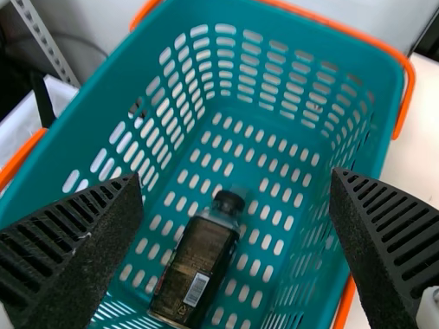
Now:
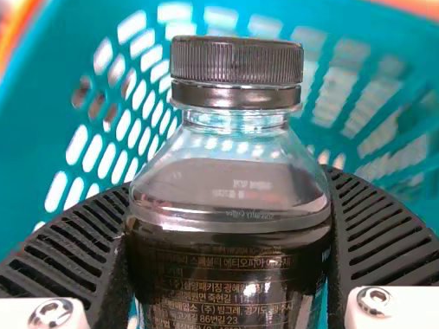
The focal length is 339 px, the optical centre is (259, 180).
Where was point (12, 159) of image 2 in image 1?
[128, 83]
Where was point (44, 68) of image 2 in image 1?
[154, 46]
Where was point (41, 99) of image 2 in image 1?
[148, 60]
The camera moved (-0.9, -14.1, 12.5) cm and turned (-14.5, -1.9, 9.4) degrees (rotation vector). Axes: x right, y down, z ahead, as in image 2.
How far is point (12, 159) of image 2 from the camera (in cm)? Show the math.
Same point in image 1: (128, 83)
Lens distortion: small
Without the rotation = (128, 83) rotated by (14.5, 1.9, -9.4) degrees = (105, 8)
Shift in y = 8 − 159 = -151 px
Pixels from centre = 8 − 180 = -172 px
Depth = (focal length × move down − pixels from centre × move ahead) / shift = (339 × (-14.1) − (-172) × 12.5) / (-151) = (-4779.9 − (-2150)) / (-151) = -2629.9 / (-151) = 17.4 cm
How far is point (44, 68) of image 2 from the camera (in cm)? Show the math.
Same point in image 1: (154, 46)
Lens distortion: small
Without the rotation = (154, 46) rotated by (14.5, 1.9, -9.4) degrees = (122, -42)
Shift in y = -42 − 68 = -110 px
Pixels from centre = -42 − 180 = -222 px
Depth = (focal length × move down − pixels from centre × move ahead) / shift = (339 × (-14.1) − (-222) × 12.5) / (-110) = (-4779.9 − (-2775)) / (-110) = -2004.9 / (-110) = 18.2 cm
